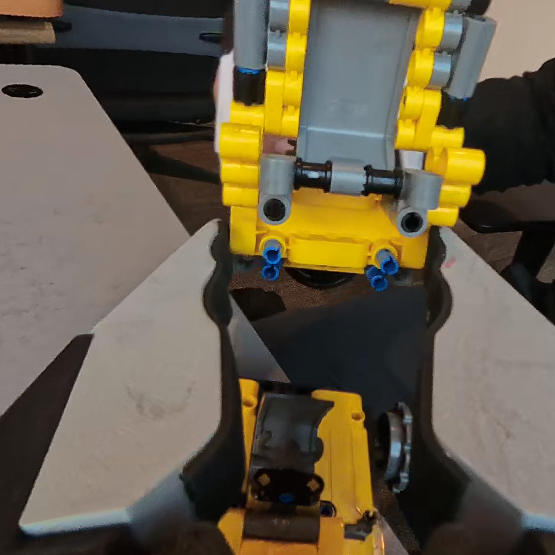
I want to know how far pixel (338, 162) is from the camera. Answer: The depth is 112mm.
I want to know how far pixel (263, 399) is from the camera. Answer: The depth is 176mm.
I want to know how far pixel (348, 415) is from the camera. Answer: The depth is 189mm.
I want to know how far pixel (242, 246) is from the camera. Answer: The depth is 127mm.
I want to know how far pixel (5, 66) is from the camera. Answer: The depth is 554mm.
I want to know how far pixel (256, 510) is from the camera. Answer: The depth is 152mm.
